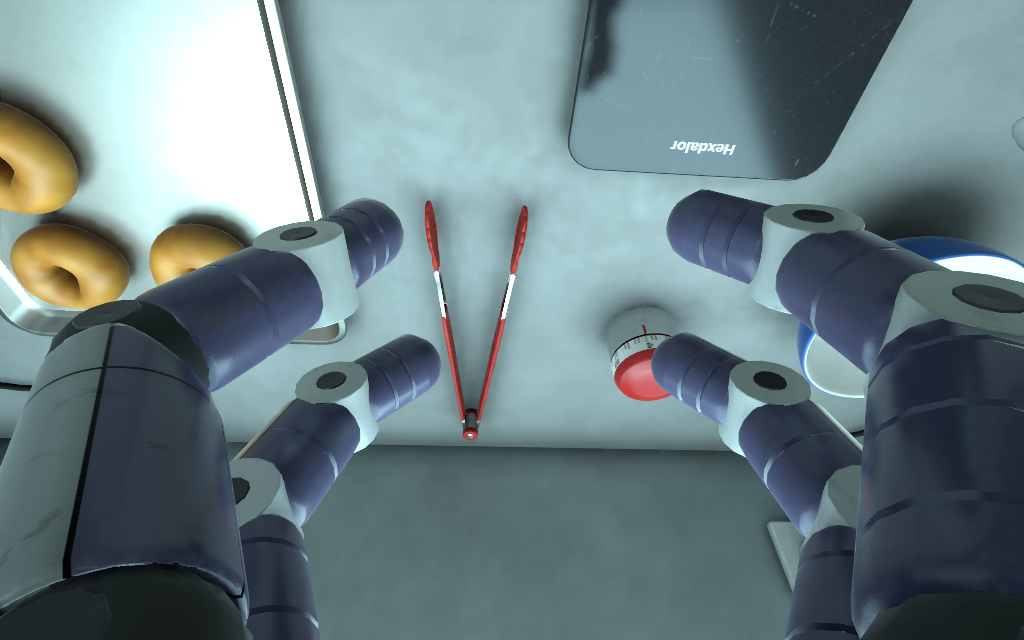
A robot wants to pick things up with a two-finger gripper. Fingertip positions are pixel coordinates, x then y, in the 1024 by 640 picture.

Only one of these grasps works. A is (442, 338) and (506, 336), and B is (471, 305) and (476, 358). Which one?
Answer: A

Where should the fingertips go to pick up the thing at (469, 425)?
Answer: [[438, 345], [508, 346]]

